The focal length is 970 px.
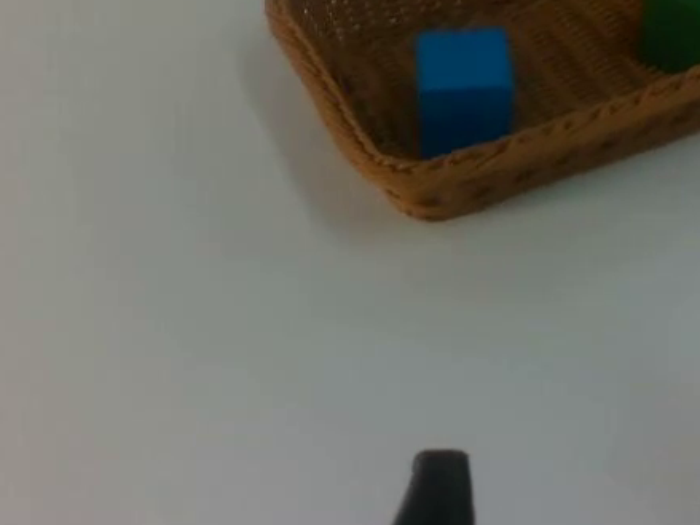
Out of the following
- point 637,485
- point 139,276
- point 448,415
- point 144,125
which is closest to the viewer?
point 637,485

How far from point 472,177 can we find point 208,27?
26.0 centimetres

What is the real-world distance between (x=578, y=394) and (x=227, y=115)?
0.891ft

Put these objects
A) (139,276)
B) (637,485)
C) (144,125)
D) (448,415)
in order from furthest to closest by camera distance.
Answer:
(144,125), (139,276), (448,415), (637,485)

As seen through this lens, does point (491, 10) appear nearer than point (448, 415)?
No

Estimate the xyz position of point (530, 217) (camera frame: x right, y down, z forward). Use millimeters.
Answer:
(97, -24, 519)

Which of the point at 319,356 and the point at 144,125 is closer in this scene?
the point at 319,356

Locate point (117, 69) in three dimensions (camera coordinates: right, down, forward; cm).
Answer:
(-14.5, -12.1, 62.3)

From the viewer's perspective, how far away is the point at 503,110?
0.51m

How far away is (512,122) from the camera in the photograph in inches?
21.72

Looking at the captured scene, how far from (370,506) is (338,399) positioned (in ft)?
0.18

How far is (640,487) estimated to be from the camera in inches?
16.43

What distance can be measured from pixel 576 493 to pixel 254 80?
324mm

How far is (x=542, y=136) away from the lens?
1.536ft

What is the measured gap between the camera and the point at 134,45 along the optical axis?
63.7 centimetres

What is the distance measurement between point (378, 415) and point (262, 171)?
0.17 m

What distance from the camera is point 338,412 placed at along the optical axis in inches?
17.84

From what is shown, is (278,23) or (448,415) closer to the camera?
(448,415)

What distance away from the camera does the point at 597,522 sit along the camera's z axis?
409mm

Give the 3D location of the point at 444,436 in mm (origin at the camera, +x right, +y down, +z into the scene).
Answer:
(42, 78, 441)

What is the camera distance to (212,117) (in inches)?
23.17

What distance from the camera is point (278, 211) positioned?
1.761 feet

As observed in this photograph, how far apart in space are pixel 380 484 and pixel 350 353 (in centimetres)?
7.0
